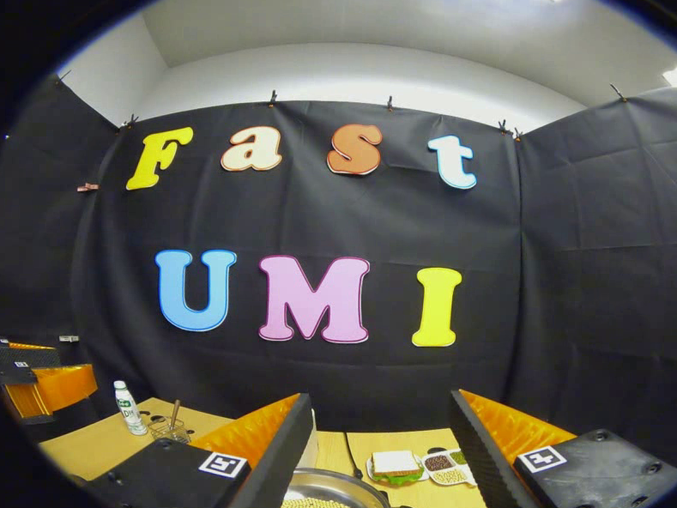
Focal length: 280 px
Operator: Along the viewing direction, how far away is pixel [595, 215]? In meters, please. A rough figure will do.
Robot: Looks like 0.67 m.
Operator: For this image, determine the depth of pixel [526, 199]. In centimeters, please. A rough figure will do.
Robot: Close to 100 cm.
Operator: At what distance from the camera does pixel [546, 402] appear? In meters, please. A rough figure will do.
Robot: The depth is 0.68 m.
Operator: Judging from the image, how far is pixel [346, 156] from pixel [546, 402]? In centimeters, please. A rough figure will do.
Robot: About 132 cm.
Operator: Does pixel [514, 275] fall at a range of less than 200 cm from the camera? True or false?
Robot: True.
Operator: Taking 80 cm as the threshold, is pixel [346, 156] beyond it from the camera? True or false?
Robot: True.
